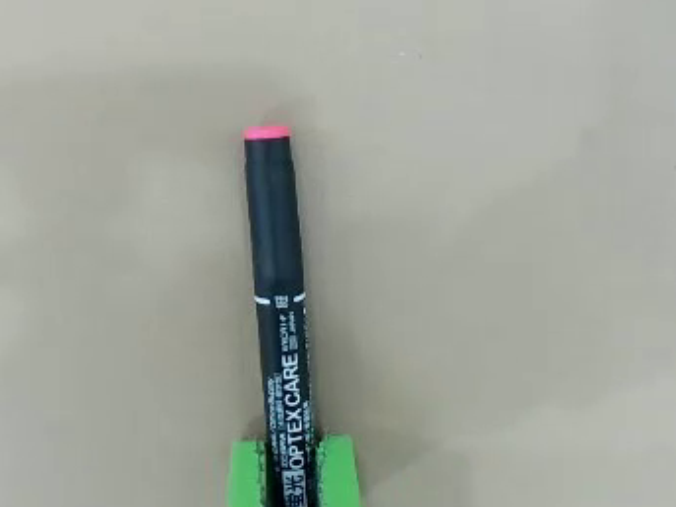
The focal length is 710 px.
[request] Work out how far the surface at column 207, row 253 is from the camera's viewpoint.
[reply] 147 millimetres
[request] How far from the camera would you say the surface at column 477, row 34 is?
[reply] 143 millimetres
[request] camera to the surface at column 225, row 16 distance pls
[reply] 137 millimetres
